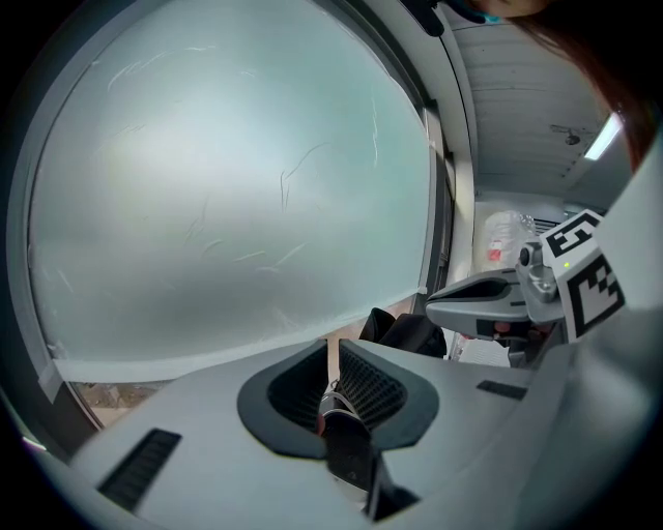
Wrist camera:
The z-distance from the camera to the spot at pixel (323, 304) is 417mm.
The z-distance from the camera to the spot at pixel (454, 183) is 1608mm.
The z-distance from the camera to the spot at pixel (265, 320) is 304mm.
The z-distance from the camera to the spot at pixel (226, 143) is 195mm.
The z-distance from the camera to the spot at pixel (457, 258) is 1605mm.
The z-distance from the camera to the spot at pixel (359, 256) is 498mm.
